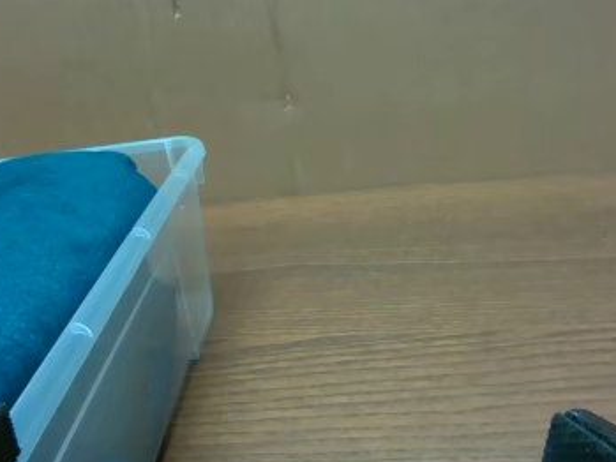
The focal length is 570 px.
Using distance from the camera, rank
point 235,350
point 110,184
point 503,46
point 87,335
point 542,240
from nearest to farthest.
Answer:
point 87,335
point 110,184
point 235,350
point 542,240
point 503,46

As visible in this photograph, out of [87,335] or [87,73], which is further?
[87,73]

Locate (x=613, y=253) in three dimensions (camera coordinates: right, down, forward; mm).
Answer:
(240, 17, 463)

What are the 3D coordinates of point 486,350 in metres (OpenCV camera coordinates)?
(0.116, 0.078, 0.380)

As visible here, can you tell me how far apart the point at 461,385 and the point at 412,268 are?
0.140 m

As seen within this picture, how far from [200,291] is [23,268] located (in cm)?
16.9

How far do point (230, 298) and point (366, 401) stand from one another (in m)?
0.164

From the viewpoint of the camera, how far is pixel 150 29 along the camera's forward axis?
23.07 inches

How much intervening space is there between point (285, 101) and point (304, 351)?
11.92 inches

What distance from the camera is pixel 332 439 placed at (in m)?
0.328

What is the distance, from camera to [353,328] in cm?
41.8

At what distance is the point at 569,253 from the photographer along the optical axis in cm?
47.1

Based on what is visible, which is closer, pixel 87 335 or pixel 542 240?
pixel 87 335

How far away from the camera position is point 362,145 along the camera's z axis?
2.028 ft

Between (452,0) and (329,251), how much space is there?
266mm

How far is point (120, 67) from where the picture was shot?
607mm

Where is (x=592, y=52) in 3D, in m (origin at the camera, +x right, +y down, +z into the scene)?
(0.270, -0.171, 0.555)

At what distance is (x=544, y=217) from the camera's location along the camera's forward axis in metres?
0.527

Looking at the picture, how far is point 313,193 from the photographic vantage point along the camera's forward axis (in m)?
0.647

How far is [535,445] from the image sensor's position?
309 mm

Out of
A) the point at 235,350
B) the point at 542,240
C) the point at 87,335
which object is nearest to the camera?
the point at 87,335

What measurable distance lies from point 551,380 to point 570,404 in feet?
0.069

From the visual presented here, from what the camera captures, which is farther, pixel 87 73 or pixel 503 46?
pixel 87 73
